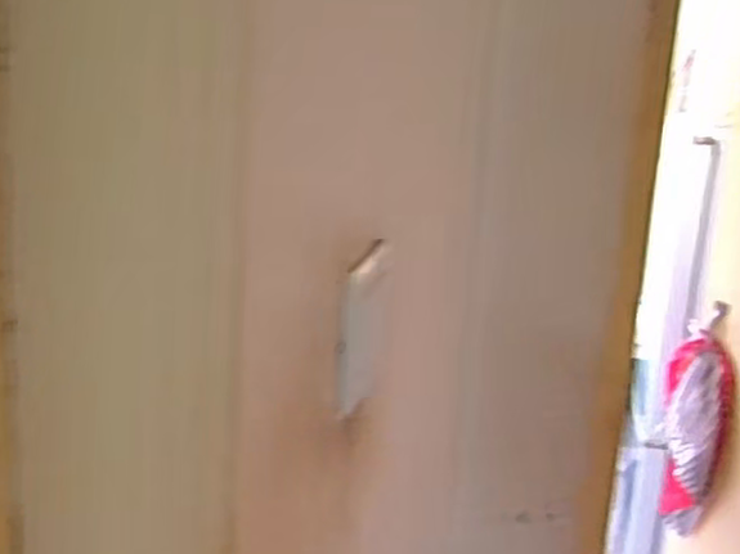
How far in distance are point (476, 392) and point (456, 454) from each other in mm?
93

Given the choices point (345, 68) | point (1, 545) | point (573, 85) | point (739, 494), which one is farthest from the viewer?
point (739, 494)

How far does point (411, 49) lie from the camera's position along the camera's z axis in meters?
1.251

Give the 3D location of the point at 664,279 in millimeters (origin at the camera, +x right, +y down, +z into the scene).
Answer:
(735, 6, 2233)

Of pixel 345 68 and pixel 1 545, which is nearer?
pixel 1 545

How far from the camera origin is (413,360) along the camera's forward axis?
126.7 centimetres

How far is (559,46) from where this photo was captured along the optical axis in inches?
46.33

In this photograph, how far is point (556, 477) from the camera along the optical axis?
4.312ft

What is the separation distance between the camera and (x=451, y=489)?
1285 millimetres

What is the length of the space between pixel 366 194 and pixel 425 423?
340 millimetres

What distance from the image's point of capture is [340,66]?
1.313 meters

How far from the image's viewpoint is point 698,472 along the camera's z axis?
1762 millimetres

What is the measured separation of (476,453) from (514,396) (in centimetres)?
9.7

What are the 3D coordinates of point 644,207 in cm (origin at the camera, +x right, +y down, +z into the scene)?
(38.5, -9.8, 125.6)

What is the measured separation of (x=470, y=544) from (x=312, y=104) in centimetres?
67.9

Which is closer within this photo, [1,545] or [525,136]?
[1,545]

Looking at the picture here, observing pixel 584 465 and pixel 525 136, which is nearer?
pixel 525 136

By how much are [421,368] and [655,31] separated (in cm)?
56.4

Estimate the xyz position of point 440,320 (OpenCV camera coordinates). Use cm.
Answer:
(9.9, 6.1, 126.4)

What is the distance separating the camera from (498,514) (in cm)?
131.6

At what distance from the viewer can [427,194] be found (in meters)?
1.261

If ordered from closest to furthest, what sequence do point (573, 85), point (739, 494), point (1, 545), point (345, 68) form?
point (1, 545), point (573, 85), point (345, 68), point (739, 494)

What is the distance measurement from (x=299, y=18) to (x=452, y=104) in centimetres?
27.6
